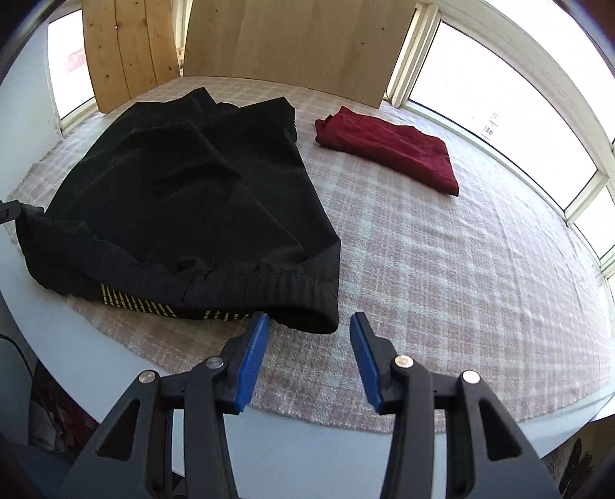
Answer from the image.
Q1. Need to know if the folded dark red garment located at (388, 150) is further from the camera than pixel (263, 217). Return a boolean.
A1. true

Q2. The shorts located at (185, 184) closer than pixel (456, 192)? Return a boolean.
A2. true

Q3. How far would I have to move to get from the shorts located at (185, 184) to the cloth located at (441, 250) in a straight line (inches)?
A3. ~11 in

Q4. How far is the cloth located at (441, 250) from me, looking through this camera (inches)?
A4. ~10 in

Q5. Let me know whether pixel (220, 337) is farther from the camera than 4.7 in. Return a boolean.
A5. true

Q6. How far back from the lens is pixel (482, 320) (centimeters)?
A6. ~21 cm

